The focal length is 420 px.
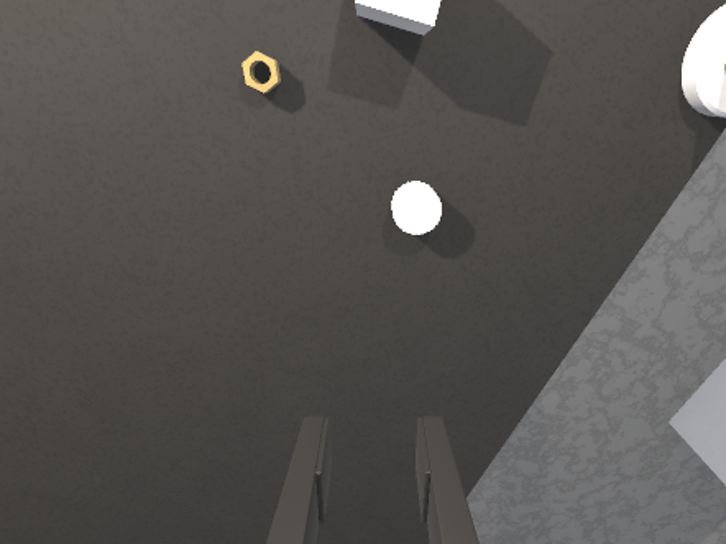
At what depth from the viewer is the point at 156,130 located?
373 millimetres

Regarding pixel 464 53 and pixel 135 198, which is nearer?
pixel 464 53

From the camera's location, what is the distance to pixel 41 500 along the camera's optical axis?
555mm

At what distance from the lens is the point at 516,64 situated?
34.7 cm

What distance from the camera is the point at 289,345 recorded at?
45.8 centimetres

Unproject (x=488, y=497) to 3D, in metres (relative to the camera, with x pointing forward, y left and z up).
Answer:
(1.767, -0.561, -0.994)

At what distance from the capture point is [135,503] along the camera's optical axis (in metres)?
0.56

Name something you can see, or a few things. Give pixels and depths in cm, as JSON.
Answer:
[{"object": "nut", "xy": [250, 74], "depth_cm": 34.3}, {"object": "cap", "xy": [416, 207], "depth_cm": 37.1}]

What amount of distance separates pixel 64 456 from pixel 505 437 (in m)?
0.55

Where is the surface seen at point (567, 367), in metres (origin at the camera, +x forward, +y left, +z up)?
(1.491, -0.765, -0.357)

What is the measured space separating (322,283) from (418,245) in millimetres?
104

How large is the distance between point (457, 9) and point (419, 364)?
1.111 feet

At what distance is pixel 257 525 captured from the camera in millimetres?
575

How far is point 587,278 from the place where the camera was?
0.42 meters

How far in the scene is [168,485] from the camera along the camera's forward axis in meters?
0.54

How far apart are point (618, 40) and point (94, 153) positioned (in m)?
0.45
